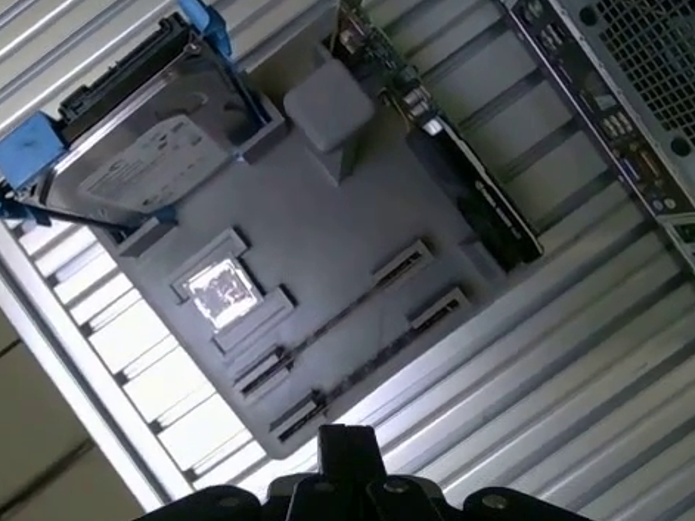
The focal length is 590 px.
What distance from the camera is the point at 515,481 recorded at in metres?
0.382

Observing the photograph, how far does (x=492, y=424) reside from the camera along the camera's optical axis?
380mm

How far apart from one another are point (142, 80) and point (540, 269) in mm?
267

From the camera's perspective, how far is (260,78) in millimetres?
368

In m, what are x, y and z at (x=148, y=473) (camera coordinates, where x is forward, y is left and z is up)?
(0.377, 0.132, -0.141)

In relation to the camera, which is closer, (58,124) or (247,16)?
(58,124)

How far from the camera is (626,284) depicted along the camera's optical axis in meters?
0.381

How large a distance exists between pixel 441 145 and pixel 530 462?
21.7 centimetres

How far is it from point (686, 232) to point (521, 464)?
0.173 meters

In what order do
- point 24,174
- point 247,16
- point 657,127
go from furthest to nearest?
point 247,16, point 657,127, point 24,174

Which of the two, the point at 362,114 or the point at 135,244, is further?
the point at 135,244

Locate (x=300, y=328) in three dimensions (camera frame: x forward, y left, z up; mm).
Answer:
(366, 30, -43)

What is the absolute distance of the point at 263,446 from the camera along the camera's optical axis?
0.369 m

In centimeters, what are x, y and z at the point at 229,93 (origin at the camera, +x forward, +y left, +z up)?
(27.4, 5.6, 7.9)

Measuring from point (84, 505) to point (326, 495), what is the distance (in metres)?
1.211

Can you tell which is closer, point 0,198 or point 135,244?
point 0,198

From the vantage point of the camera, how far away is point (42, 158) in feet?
0.701

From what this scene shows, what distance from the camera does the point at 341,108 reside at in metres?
0.230

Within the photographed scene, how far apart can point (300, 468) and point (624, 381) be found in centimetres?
21.5

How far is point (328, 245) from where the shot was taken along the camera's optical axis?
36.5cm

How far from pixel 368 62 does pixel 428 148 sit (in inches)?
2.88

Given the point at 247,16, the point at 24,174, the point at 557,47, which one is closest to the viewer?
the point at 24,174

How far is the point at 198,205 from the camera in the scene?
1.189 ft
